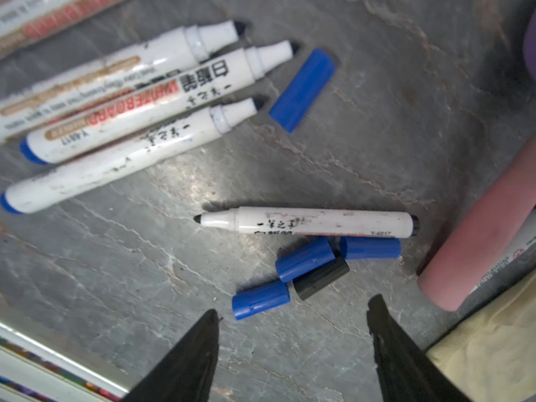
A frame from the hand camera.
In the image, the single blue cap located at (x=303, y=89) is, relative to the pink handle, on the left.
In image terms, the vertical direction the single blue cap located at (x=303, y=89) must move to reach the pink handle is down.
